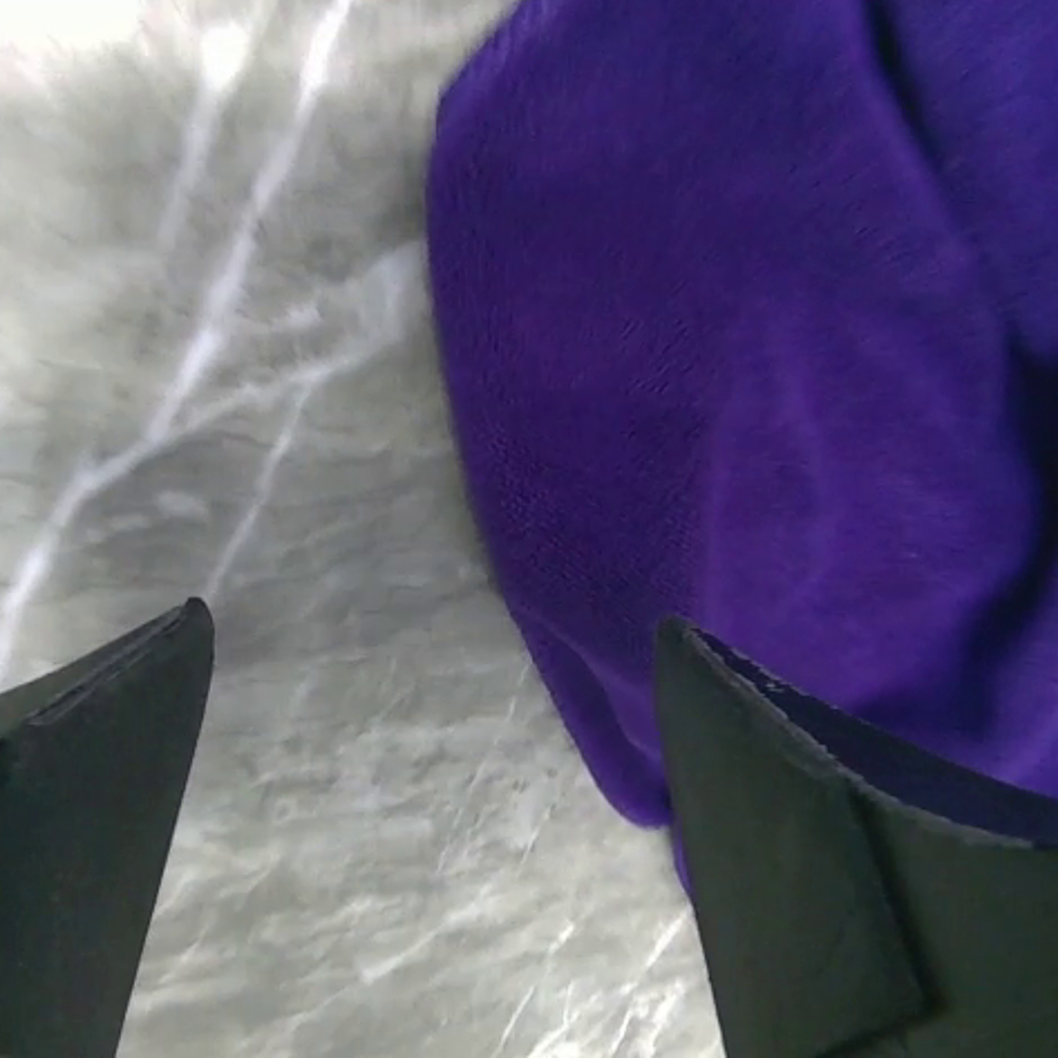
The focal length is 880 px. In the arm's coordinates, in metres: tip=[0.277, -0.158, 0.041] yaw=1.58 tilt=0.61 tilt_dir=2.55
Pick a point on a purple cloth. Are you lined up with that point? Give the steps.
Purple cloth: at (808, 269)
Spot straight below the gripper: (381, 562)
Error right in the image ~ 0.083 m
Error up in the image ~ 0.056 m
Image right, in the arm's axes = (cos(yaw), sin(yaw)) = (cos(1.58), sin(1.58)) = (-0.009, 1.000)
Image up, in the arm's axes = (-sin(yaw), cos(yaw)) = (-1.000, -0.009)
Move = error right * image right + error up * image up = 0.083 * (-0.009, 1.000) + 0.056 * (-1.000, -0.009) = (-0.057, 0.082) m
Goal = tip + move = (0.277, -0.158) + (-0.057, 0.082) = (0.220, -0.076) m
Distance to move = sqrt((-0.057)**2 + 0.082**2) = 0.100 m
Lined up (within 0.02 m)? 0.100 >= 0.02, so no
